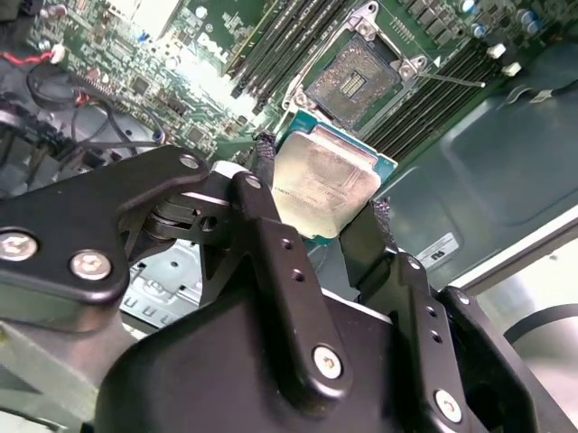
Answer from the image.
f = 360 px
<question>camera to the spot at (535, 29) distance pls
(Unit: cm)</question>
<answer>about 25.3cm</answer>
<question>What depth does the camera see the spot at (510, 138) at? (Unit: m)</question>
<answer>about 0.251m</answer>
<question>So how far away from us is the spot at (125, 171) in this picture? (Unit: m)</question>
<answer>about 0.087m</answer>
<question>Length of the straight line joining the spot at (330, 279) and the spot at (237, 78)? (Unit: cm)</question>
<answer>about 18.9cm</answer>
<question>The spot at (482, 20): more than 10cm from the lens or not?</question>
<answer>yes</answer>
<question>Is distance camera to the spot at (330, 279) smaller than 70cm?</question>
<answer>yes</answer>
